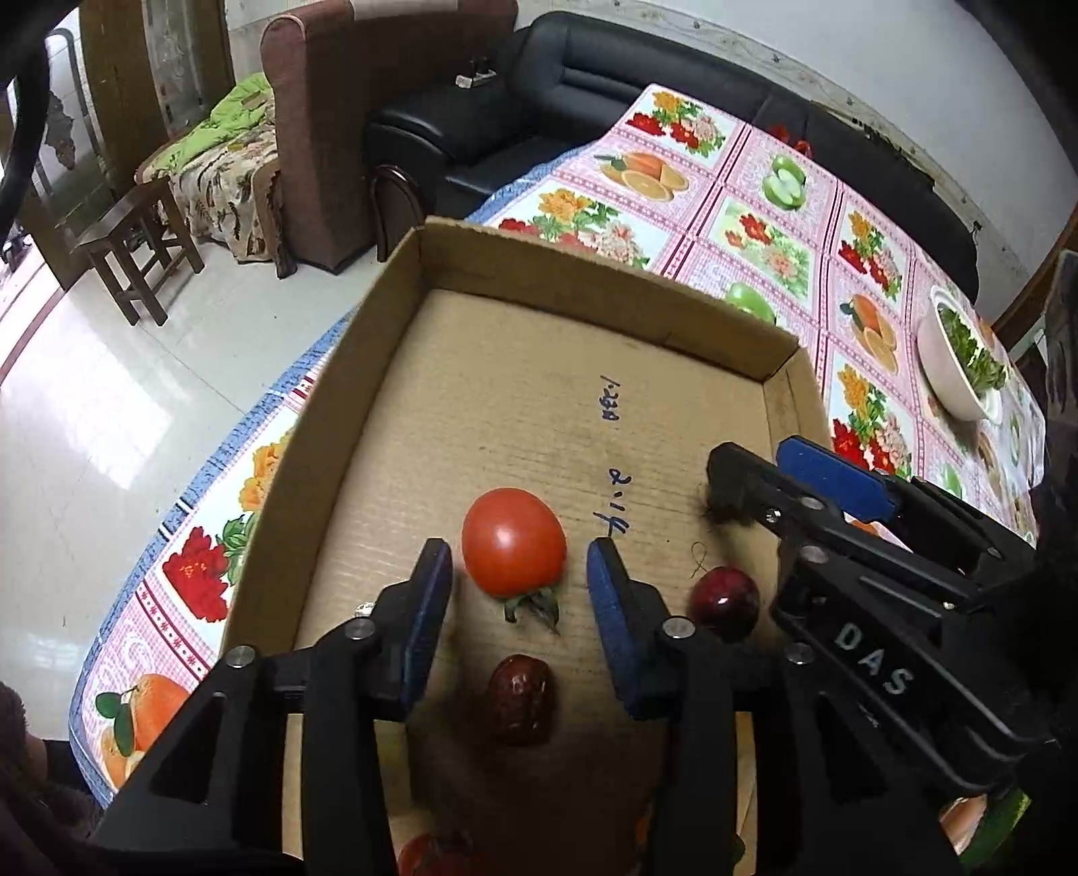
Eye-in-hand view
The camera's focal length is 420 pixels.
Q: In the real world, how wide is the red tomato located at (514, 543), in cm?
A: 3.2 cm.
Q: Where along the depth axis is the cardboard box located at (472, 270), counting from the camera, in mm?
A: 183 mm.
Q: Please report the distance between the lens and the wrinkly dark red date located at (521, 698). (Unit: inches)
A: 4.1 in.
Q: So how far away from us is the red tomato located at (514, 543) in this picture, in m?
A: 0.116 m.
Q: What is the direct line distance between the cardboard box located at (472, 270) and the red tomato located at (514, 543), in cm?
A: 13.0 cm.
